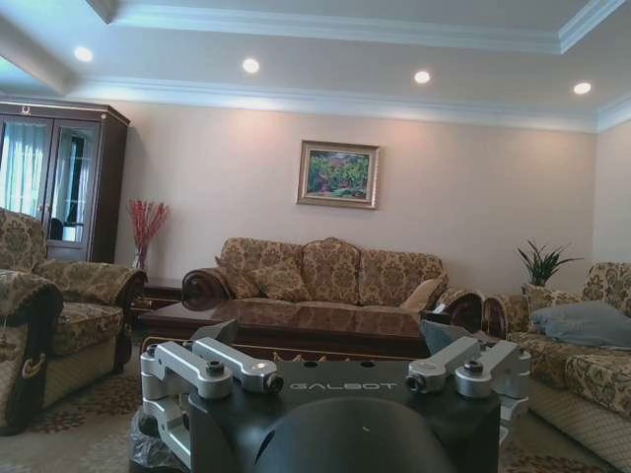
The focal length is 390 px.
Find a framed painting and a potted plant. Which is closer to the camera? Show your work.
Framed painting: pixel (337, 174), depth ≈ 392.2 cm
Potted plant: pixel (541, 267), depth ≈ 353.8 cm
Compare the depths: 353.8 < 392.2
Answer: potted plant
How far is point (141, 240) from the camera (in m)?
3.734
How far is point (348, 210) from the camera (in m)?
3.914
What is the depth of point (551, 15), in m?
2.709
